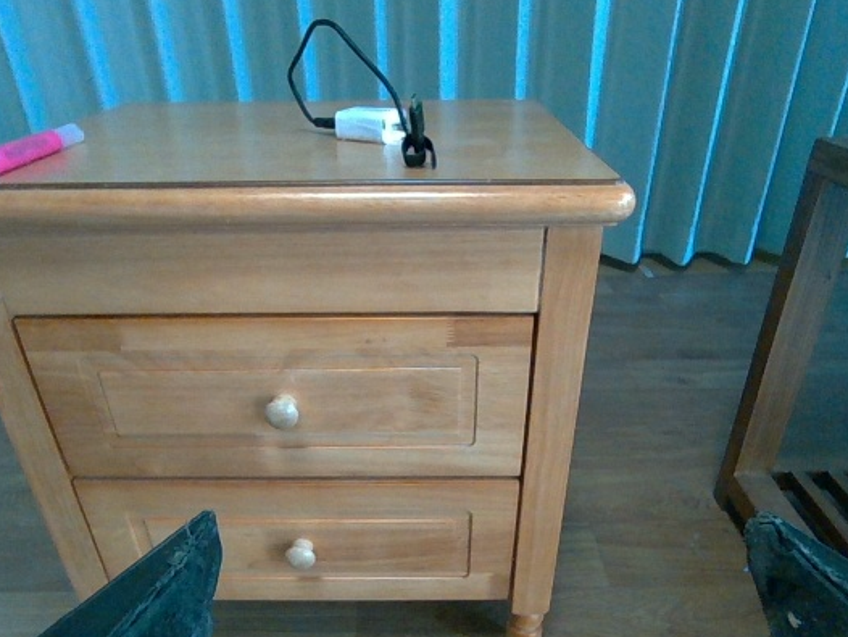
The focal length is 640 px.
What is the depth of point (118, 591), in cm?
8.1
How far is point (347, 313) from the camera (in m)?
0.448
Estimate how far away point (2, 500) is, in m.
0.884
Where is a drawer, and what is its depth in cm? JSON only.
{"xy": [389, 537], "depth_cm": 56.0}
